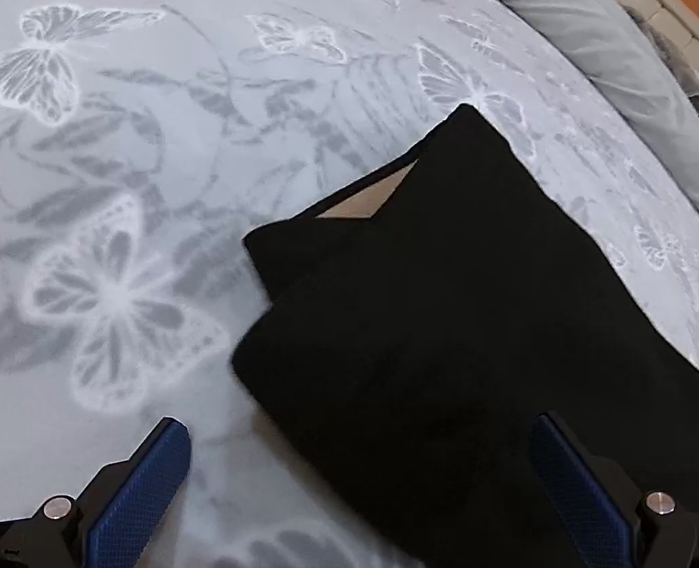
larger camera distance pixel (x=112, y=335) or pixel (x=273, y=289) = pixel (x=273, y=289)
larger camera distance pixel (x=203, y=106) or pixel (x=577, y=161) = pixel (x=577, y=161)
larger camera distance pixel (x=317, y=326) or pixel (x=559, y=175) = pixel (x=559, y=175)
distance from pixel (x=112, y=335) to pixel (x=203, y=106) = 11.8 cm
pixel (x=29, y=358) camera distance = 9.5 cm
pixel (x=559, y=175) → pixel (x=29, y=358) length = 36.0 cm
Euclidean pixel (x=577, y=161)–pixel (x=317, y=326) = 34.9 cm
